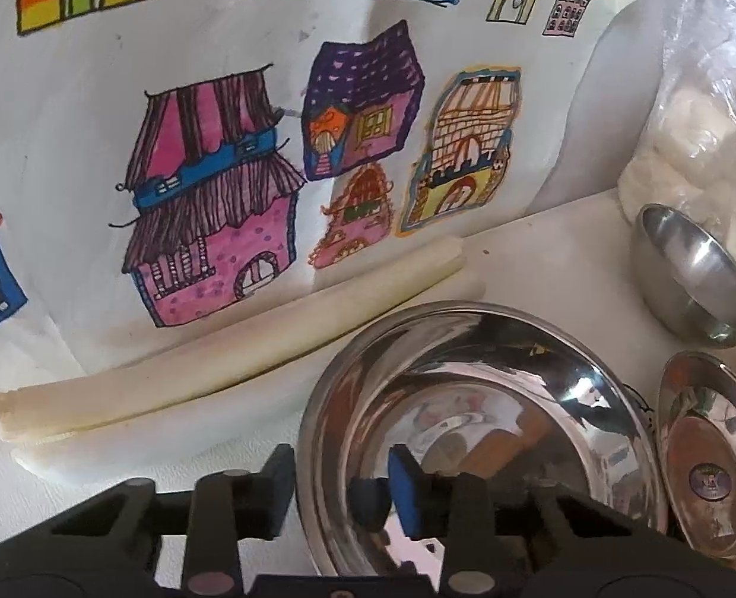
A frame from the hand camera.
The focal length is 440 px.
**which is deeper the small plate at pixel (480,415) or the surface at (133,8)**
the small plate at pixel (480,415)

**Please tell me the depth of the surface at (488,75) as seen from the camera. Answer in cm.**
19.8 centimetres

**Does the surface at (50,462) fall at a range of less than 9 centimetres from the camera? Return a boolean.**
false

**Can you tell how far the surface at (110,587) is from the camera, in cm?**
4.8 centimetres

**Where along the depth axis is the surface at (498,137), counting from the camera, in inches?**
9.3 inches

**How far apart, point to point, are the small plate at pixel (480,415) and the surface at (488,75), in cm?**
16.2 centimetres

